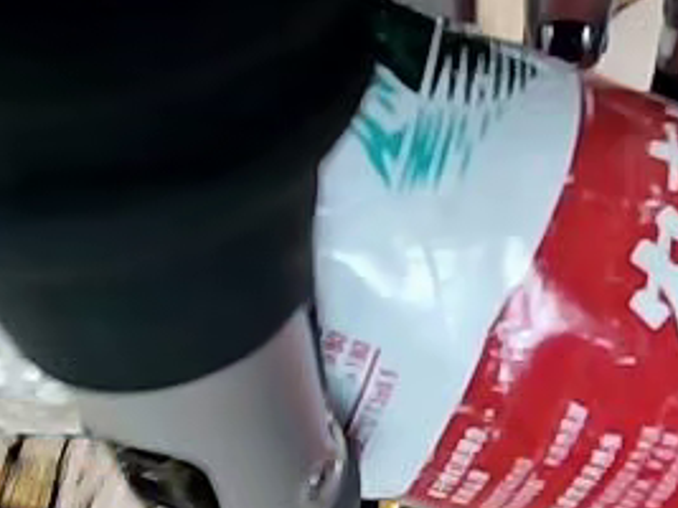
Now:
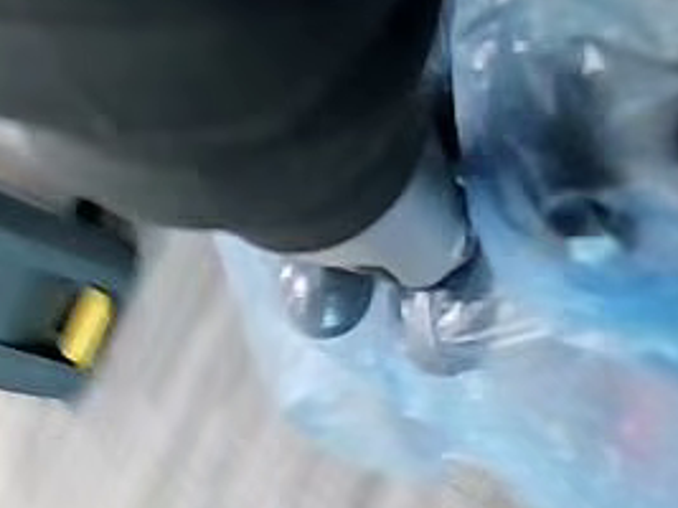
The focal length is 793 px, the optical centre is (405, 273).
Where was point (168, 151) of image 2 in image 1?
on the gripper
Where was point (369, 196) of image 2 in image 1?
on the gripper
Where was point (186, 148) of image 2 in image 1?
on the gripper
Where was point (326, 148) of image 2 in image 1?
on the gripper
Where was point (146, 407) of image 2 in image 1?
out of view
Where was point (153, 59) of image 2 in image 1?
on the gripper
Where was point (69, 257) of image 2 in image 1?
hidden
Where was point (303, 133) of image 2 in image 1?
on the gripper
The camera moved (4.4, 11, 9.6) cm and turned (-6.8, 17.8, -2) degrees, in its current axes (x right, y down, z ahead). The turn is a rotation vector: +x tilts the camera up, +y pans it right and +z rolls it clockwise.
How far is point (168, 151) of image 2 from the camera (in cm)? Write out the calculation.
Match in image 1: it moves with the camera, so can't triangulate
Depth ≈ 7.5 cm
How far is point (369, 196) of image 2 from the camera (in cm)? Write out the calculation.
Match in image 1: it moves with the camera, so can't triangulate
Depth ≈ 10.2 cm
